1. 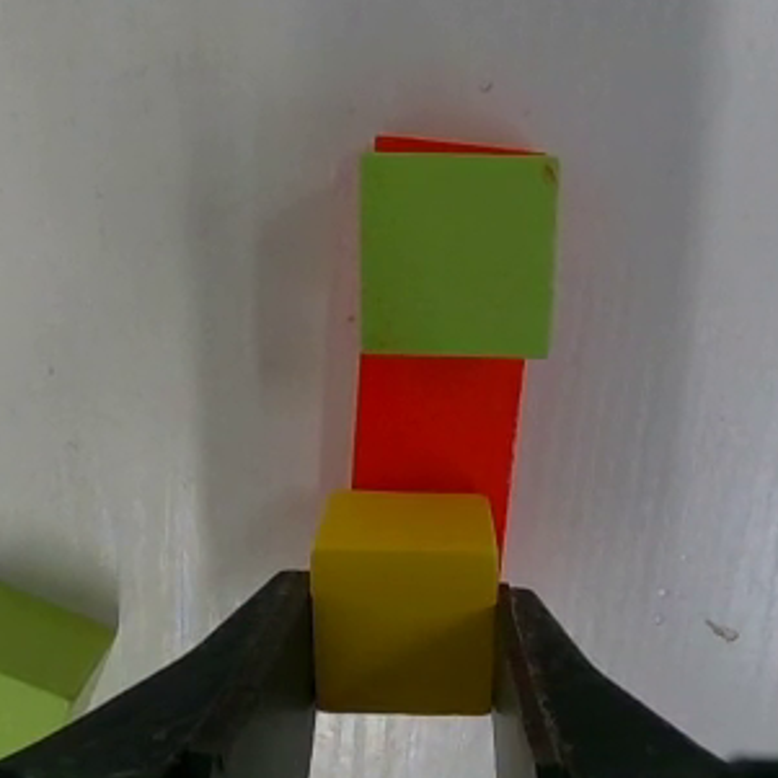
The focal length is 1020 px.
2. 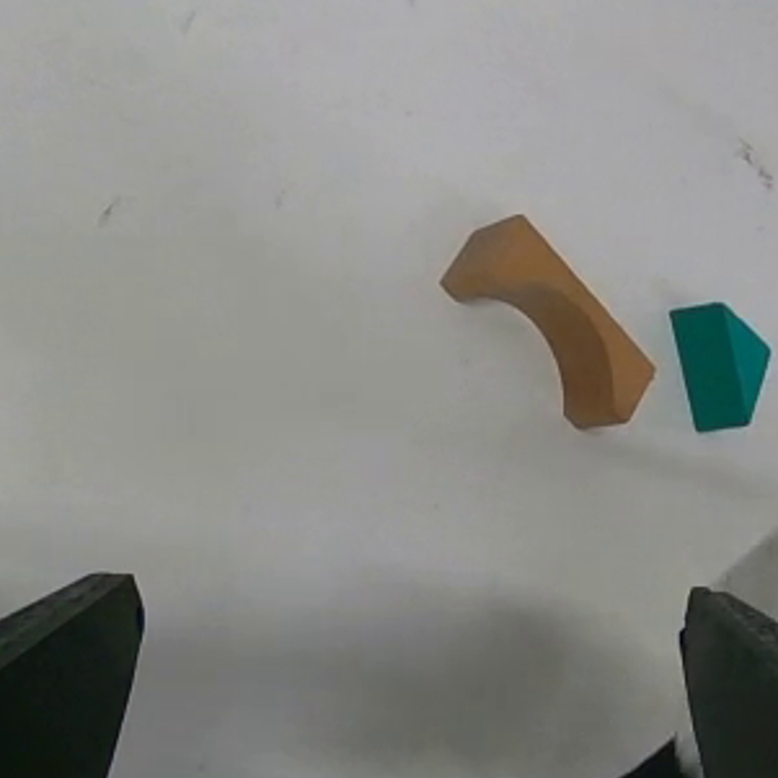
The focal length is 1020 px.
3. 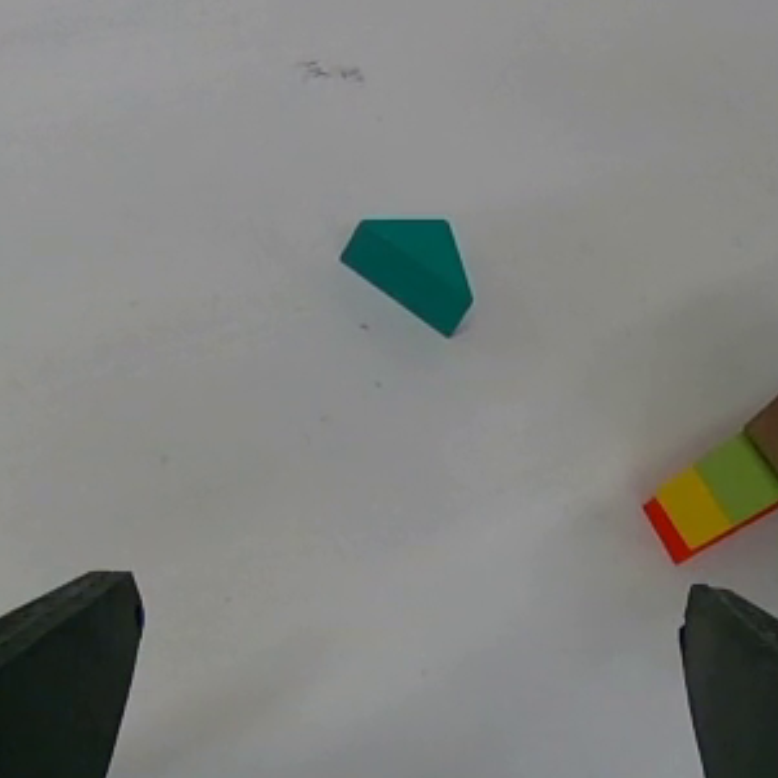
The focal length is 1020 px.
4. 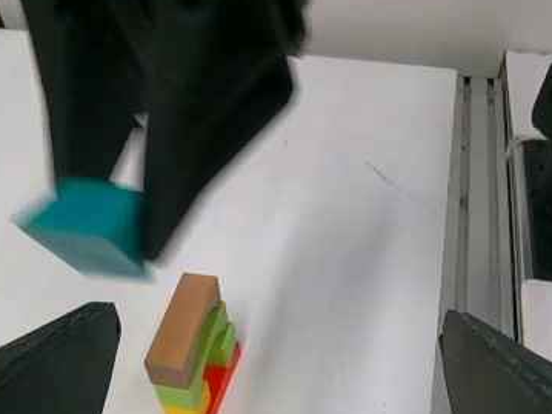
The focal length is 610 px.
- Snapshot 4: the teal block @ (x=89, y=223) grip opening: 3.5 centimeters
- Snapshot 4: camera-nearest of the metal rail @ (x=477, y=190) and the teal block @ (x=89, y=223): the teal block
